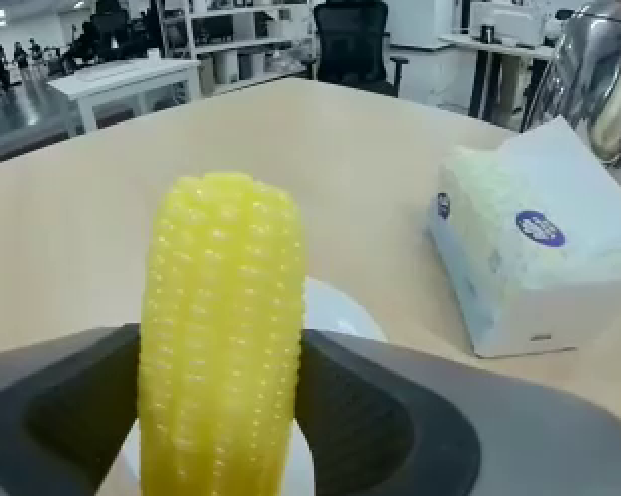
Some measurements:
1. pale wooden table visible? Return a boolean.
True
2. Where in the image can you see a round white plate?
x=348, y=314
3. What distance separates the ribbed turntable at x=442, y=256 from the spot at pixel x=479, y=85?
Not in frame
